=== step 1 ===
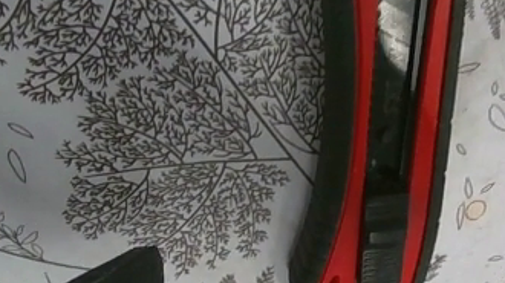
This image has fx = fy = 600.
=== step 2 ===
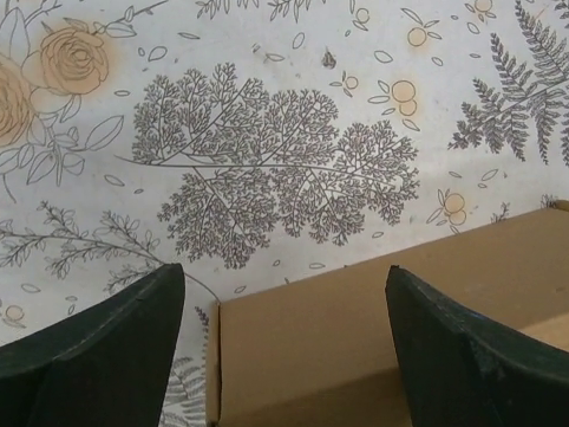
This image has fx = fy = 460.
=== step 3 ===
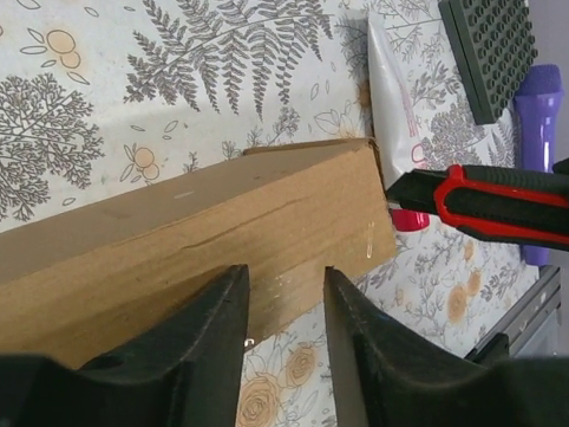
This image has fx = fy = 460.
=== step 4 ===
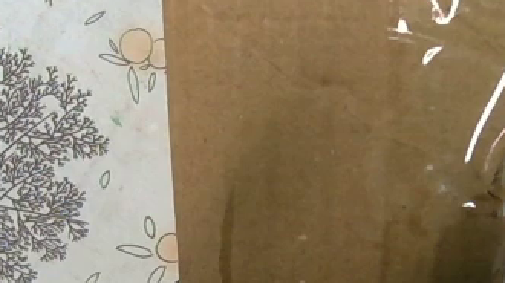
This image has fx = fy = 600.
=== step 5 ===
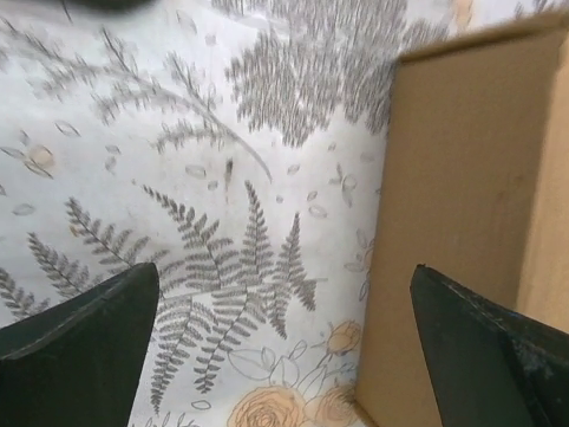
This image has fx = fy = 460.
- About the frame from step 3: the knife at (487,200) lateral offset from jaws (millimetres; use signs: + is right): +84
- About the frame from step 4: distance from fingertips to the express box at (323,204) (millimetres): 67
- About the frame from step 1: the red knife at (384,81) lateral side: right
